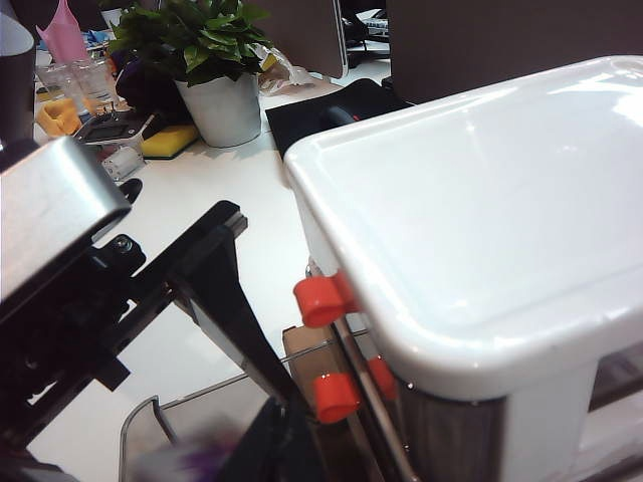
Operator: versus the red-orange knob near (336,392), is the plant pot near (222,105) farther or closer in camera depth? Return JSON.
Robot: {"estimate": "farther"}
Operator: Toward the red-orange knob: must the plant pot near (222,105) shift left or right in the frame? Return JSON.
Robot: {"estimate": "right"}
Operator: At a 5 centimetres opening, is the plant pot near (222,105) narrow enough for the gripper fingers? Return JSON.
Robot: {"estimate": false}
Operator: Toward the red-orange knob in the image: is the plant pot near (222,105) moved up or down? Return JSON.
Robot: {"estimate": "down"}
